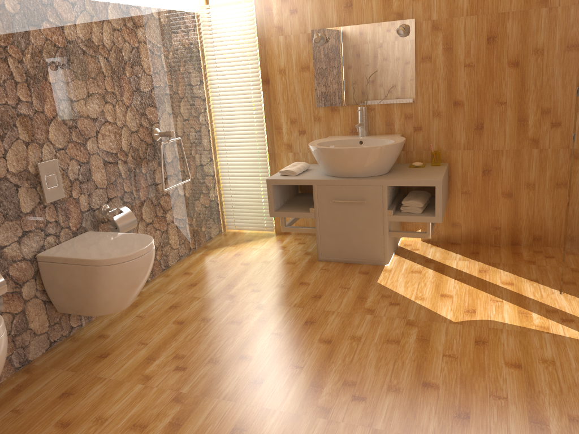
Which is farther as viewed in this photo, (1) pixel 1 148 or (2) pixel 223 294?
(2) pixel 223 294

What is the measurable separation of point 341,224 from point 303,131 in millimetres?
834

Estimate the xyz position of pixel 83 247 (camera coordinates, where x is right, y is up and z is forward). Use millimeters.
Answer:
(-1015, -149, 2476)

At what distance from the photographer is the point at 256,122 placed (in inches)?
151

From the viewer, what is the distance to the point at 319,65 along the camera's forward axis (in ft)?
11.5

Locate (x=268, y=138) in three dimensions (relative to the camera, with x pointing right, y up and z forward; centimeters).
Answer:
(-16, 60, 381)

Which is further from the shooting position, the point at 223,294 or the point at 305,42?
the point at 305,42

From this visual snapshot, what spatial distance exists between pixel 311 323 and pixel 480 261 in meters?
1.28

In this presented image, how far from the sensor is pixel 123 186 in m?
3.00

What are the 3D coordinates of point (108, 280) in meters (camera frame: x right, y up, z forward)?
(-0.84, -0.29, 2.32)

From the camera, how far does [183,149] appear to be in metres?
3.37

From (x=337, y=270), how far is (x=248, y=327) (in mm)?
845

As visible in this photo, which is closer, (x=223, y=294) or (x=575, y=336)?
(x=575, y=336)

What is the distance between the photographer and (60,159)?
2.55m

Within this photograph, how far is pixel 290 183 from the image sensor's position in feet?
10.9

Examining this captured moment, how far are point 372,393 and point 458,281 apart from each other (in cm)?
117

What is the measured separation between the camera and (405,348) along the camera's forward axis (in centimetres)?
231

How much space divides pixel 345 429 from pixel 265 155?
2.43 meters

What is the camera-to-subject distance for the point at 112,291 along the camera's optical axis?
93.0 inches

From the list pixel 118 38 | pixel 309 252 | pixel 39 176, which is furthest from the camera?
pixel 309 252

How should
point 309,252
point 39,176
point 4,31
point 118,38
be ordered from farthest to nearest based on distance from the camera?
point 309,252, point 118,38, point 39,176, point 4,31

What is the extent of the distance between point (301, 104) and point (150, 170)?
1.18m

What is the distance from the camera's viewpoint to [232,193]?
13.4 ft
